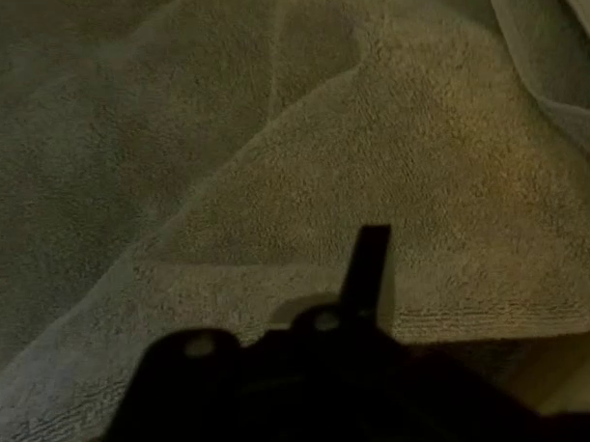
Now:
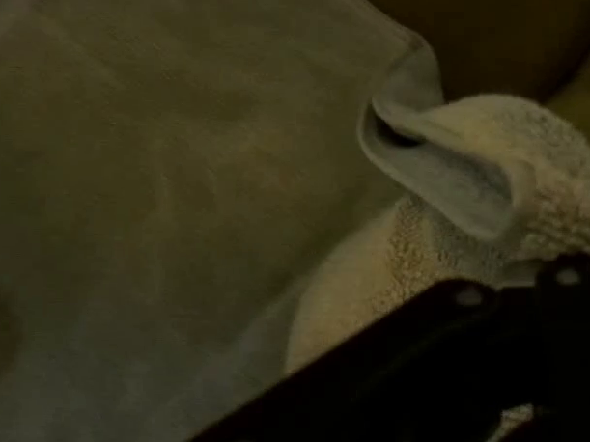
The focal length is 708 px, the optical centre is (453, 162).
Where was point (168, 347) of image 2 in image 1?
[59, 32]
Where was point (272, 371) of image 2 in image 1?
[166, 61]
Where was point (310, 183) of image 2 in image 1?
out of view
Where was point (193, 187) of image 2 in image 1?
out of view
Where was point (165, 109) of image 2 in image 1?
out of view
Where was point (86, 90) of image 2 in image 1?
out of view
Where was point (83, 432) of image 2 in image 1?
out of view
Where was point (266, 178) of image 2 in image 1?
out of view
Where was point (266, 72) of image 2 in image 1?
out of view
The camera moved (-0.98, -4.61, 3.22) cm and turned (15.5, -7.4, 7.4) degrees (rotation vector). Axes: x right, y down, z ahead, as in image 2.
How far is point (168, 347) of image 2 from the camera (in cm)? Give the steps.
In image 1: (59, 32)
Lens distortion: small
With the camera's turn undone = (59, 32) rotated by (-15.5, 7.4, -7.4) degrees = (172, 270)
Parallax in y = 270 - 347 = -77 px
Pixels from centre = 270 - 162 = 108 px
Depth = (focal length * move down - pixels from centre * move ahead) / parallax = (708 * (-4.61) - 108 * 3.22) / (-77) = (-3263.88 - 347.76) / (-77) = -3611.64 / (-77) = 46.9 cm
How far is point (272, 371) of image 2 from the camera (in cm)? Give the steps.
In image 1: (166, 61)
Lens distortion: small
With the camera's turn undone = (166, 61) rotated by (-15.5, 7.4, -7.4) degrees = (269, 284)
Parallax in y = 284 - 371 = -87 px
Pixels from centre = 284 - 162 = 122 px
Depth = (focal length * move down - pixels from centre * move ahead) / parallax = (708 * (-4.61) - 122 * 3.22) / (-87) = (-3263.88 - 392.84) / (-87) = -3656.72 / (-87) = 42.0 cm
